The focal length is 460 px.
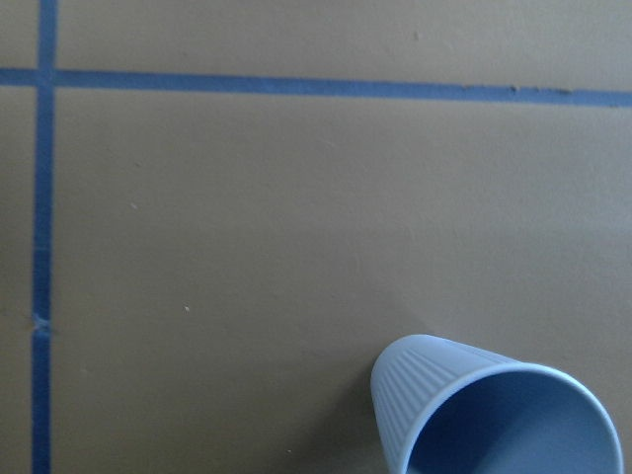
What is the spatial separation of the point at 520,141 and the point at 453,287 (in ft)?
0.318

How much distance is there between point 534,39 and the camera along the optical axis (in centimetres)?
27.8

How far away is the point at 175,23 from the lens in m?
0.258

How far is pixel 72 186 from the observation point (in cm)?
25.2

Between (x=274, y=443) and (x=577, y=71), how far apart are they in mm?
286

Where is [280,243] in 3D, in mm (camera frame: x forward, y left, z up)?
(262, 20, -2)

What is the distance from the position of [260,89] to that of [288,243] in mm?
89

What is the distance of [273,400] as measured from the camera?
261 millimetres

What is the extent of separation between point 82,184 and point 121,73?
0.214 ft

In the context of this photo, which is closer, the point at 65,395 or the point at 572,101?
the point at 65,395

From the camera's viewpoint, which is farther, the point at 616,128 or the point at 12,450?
the point at 616,128

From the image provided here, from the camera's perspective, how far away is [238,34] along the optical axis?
261mm

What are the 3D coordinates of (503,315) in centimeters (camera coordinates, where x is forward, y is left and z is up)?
(27.4, -11.1, -4.5)

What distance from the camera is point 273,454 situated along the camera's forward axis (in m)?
0.261

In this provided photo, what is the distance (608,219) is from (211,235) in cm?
23.9

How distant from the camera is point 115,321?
254mm

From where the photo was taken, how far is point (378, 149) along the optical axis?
0.268 m

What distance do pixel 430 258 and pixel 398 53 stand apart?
0.121 meters

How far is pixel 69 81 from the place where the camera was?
0.828ft

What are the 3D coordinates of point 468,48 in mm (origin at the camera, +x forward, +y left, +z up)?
(274, -91, 114)

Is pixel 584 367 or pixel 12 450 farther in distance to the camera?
pixel 584 367
